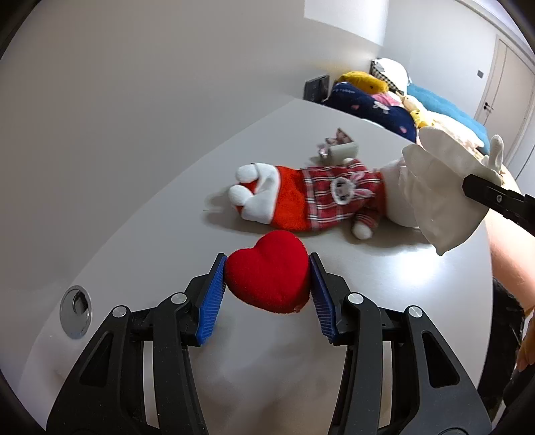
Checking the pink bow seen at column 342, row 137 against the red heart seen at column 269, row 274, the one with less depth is the red heart.
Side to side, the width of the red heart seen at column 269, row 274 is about 4.5 cm.
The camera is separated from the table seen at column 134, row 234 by 20.9 cm.
